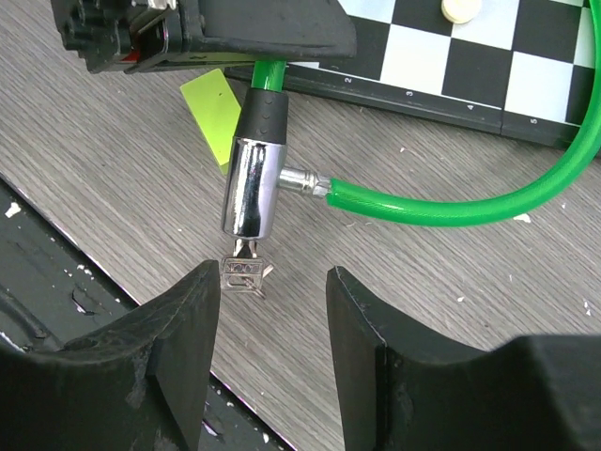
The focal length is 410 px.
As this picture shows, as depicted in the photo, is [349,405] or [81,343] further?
[349,405]

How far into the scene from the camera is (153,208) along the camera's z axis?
0.768 feet

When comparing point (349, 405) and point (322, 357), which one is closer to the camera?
point (349, 405)

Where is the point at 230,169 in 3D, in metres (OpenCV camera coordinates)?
(-0.027, -0.022, 0.156)

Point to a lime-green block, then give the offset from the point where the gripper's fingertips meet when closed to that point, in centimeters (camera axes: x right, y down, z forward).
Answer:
(212, 102), offset (-3.7, -8.4, 6.9)

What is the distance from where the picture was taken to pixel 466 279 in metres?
0.244

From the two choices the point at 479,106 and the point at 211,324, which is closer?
the point at 211,324

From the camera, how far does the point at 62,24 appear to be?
0.131 m

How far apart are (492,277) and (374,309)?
175 mm

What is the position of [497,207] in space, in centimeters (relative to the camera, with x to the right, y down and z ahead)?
(9.5, -0.9, 20.0)

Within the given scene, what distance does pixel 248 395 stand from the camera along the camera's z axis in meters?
0.228

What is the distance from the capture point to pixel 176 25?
0.105m

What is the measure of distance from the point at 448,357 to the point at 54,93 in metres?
0.261

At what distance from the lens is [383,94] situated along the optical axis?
0.229 meters

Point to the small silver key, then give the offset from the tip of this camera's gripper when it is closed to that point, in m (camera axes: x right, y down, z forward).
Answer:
(244,273), offset (-0.013, 0.003, 0.019)

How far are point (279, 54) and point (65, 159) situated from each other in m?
0.162

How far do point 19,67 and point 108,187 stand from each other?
93 millimetres

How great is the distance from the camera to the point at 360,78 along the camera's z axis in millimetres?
229

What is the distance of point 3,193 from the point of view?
227 millimetres

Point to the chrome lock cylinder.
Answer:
[254,187]
